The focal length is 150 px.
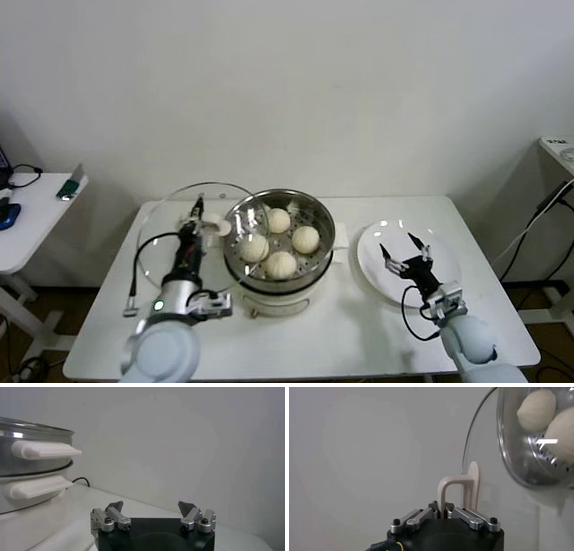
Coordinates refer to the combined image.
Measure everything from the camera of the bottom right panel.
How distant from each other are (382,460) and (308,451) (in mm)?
359

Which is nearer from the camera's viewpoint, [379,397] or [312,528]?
[379,397]

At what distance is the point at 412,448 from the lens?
599 mm

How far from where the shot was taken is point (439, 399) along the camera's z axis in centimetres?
56.1

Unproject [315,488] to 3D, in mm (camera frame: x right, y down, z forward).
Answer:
(-549, 84, 677)

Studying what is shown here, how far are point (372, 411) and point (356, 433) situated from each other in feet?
0.392

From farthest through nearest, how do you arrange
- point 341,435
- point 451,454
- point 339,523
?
point 339,523, point 341,435, point 451,454

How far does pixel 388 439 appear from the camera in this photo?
607 mm

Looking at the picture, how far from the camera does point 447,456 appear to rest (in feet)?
1.920

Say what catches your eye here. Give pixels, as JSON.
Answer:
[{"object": "steamer", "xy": [521, 471]}]

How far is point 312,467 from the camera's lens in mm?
665

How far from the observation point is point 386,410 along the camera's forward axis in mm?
593

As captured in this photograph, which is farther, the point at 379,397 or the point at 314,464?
the point at 314,464

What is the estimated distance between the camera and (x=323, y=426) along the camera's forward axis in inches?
25.05

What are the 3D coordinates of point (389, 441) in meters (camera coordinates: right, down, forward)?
(-0.183, -0.118, 0.608)

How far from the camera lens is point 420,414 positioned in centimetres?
57.7

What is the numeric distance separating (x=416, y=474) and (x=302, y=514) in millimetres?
605

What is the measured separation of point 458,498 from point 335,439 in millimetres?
592
